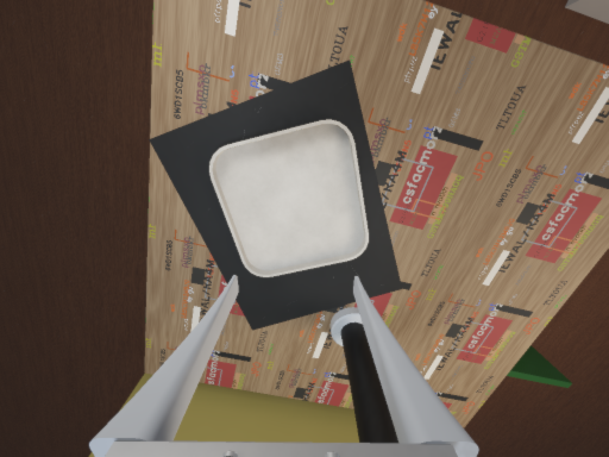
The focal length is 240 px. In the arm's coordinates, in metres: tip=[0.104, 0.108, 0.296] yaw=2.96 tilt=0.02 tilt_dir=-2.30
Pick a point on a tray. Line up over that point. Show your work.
Tray: at (293, 198)
Spot straight below the gripper: (299, 206)
Gap right in the picture ≈ -0.012 m
Gap up in the picture ≈ 0.014 m
Picture right, in the arm's axes = (cos(yaw), sin(yaw)) = (cos(2.96), sin(2.96)) = (-0.984, 0.181)
Picture up, in the arm's axes = (-sin(yaw), cos(yaw)) = (-0.181, -0.984)
Move = gap right × picture right + gap up × picture up = -0.012 × (-0.984, 0.181) + 0.014 × (-0.181, -0.984) = (0.009, -0.016) m
Goal = tip + move = (0.104, 0.108) + (0.009, -0.016) = (0.113, 0.092) m
Distance to move = √(0.009² + (-0.016)²) = 0.018 m
Lined up before the move (within 0.02 m)? 0.018 < 0.02, so yes
